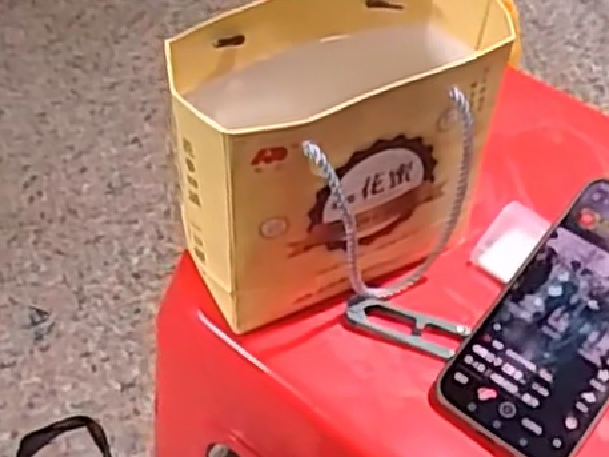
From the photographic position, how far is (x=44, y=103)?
1.259 m

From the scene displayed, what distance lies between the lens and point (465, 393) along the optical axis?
45.8 cm

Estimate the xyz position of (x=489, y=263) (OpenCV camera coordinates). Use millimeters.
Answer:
(107, 20, 522)

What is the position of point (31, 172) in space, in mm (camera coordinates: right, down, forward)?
(-359, -74, 1196)

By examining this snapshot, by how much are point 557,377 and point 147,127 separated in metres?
0.903

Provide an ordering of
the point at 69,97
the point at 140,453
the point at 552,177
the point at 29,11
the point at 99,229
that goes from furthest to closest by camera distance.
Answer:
1. the point at 29,11
2. the point at 69,97
3. the point at 99,229
4. the point at 140,453
5. the point at 552,177

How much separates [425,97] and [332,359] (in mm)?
152

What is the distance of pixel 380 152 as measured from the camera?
1.392 feet

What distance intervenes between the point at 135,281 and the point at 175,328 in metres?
0.586

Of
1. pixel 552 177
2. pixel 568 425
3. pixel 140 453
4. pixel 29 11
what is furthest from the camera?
pixel 29 11

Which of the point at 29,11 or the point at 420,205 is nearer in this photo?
the point at 420,205

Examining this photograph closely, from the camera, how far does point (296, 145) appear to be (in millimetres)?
389

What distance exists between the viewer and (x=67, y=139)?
1234mm

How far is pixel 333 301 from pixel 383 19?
15.5 cm

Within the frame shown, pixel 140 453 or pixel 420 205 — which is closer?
pixel 420 205

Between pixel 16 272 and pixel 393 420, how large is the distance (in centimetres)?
74.3

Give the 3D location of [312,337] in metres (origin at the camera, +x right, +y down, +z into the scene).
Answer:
(0.004, 0.059, 0.488)

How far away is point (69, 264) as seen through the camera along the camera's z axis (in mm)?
1105

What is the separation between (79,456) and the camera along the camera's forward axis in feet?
3.121

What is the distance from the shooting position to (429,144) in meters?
0.439

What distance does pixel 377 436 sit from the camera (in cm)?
46.1

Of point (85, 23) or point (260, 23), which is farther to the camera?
point (85, 23)

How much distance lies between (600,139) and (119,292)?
65.6cm
